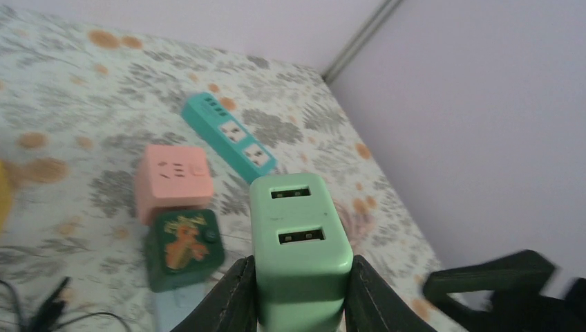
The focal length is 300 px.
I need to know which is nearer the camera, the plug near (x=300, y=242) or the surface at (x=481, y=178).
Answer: plug near (x=300, y=242)
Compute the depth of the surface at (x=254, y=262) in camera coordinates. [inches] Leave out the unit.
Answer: 3.5
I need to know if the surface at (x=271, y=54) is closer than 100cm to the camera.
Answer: yes
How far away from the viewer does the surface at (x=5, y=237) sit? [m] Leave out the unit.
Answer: 0.257
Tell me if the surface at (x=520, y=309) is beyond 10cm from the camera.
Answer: yes
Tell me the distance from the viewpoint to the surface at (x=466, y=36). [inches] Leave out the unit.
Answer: 23.4
